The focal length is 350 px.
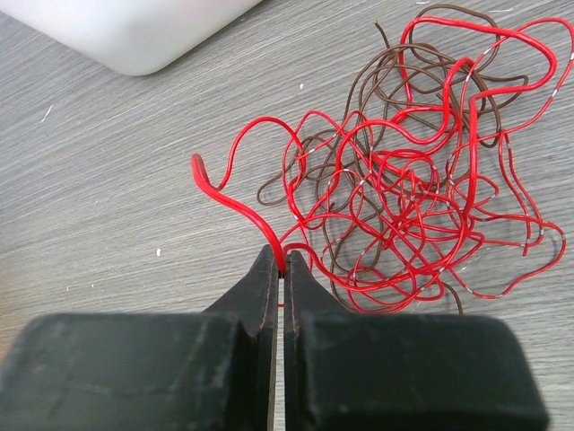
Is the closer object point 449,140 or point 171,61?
point 449,140

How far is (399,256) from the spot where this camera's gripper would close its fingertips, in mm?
88

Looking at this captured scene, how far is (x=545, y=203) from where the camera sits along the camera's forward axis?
0.183 m

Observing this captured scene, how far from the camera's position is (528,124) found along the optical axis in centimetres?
18.9

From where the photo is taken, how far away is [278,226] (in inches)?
9.69

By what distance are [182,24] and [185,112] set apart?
0.067 metres

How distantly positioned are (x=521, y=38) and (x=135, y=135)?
29.8 cm

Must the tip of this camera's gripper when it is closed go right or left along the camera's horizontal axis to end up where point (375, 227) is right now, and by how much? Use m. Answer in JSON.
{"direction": "right", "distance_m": 0.057}

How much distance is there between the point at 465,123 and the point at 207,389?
213mm

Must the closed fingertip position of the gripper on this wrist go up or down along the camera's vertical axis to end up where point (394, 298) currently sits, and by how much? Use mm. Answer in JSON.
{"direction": "down", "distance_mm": 31}

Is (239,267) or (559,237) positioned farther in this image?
(239,267)

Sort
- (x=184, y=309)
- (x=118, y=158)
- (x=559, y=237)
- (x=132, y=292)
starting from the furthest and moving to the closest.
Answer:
(x=118, y=158) > (x=132, y=292) > (x=184, y=309) > (x=559, y=237)

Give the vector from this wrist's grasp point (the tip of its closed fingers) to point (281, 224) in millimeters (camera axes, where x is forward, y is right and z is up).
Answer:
(96, -2, 12)

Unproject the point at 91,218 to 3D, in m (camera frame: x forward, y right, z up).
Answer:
(0.327, -0.184, -0.003)

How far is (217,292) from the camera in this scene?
0.845 feet

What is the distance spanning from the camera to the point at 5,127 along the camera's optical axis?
41.7 cm

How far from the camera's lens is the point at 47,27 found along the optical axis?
0.800 ft

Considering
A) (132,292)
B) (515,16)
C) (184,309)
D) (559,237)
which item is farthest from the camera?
(132,292)

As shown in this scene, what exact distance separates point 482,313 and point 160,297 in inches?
8.91

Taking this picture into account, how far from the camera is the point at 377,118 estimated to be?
0.209 metres

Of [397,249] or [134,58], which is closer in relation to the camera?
[397,249]

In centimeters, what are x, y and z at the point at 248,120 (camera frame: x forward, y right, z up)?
(27.2, -3.1, 7.3)

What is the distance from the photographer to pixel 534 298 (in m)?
0.179

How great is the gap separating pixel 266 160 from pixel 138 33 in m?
0.137

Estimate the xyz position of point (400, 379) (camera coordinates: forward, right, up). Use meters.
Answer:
(0.031, 0.010, -0.015)

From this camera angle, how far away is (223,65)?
0.957 feet

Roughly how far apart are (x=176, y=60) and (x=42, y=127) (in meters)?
0.191
